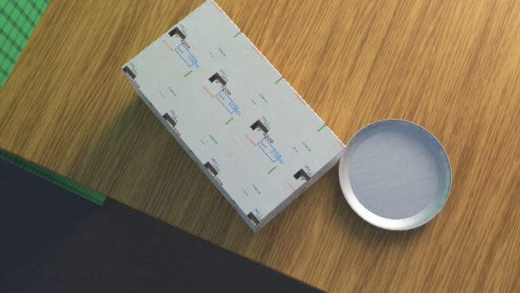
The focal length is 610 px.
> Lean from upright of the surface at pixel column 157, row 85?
90 degrees.
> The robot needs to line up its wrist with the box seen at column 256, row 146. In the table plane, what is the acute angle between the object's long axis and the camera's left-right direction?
49 degrees.
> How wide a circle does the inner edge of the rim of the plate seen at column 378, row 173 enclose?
15 centimeters.
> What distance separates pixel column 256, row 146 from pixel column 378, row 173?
20 centimeters.
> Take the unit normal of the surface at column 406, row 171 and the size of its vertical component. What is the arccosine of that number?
0 degrees.
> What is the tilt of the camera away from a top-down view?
12 degrees.
